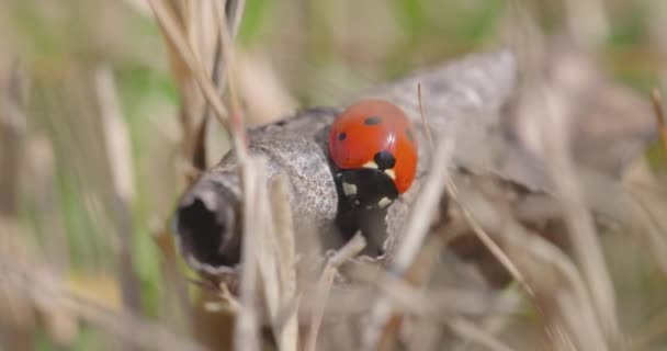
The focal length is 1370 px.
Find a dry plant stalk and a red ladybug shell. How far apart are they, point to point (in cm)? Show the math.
Dry plant stalk: pixel (577, 218), depth ≈ 8.1 cm
Red ladybug shell: pixel (375, 139), depth ≈ 8.6 cm
Offset across the image ≈ 1.3 cm
Depth offset = 8.6 - 8.1 = 0.5 cm
Distance = √(offset across the image² + depth offset²) = √(1.3² + 0.5²) = 1.4 cm
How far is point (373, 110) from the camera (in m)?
0.085
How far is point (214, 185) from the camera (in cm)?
7.1
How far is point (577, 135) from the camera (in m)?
0.109
